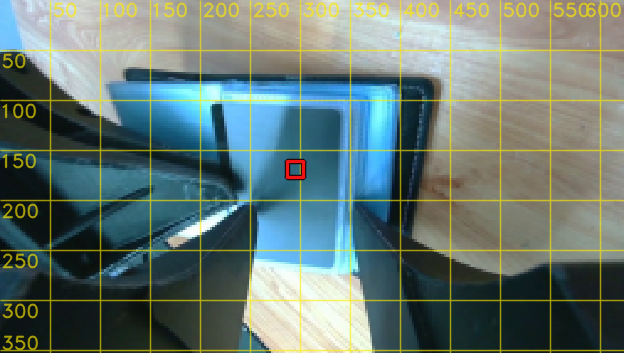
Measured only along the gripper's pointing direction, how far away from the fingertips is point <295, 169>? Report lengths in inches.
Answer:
0.3 in.
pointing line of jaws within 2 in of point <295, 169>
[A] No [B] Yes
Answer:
[B]
